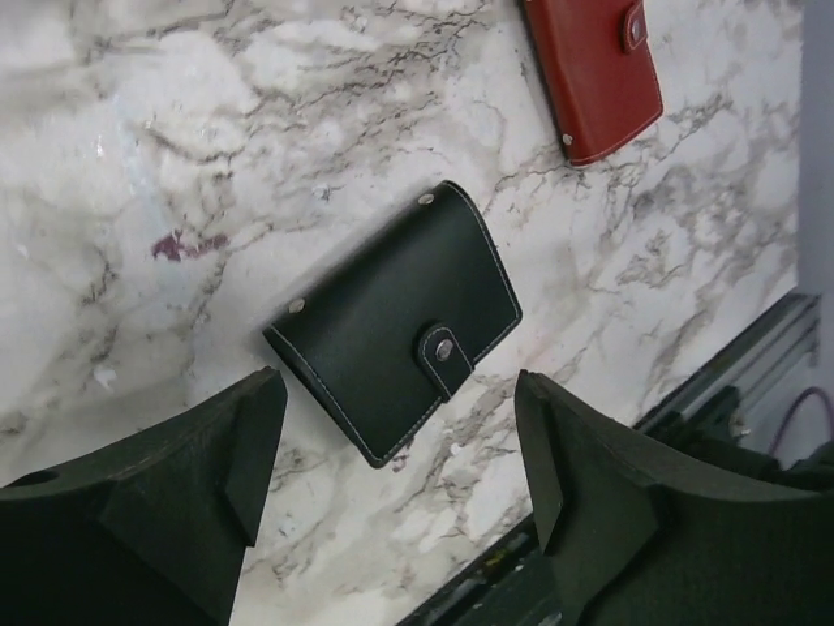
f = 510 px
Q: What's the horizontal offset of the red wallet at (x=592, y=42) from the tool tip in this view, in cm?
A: 9.4 centimeters right
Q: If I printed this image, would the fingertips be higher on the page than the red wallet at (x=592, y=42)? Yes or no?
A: no
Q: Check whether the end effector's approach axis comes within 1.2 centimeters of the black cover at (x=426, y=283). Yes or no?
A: no
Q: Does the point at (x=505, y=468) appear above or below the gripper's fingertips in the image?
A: below
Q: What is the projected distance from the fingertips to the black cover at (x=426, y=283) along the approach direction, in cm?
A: 6.7 centimeters
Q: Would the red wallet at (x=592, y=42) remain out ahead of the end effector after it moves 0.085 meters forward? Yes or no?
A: yes
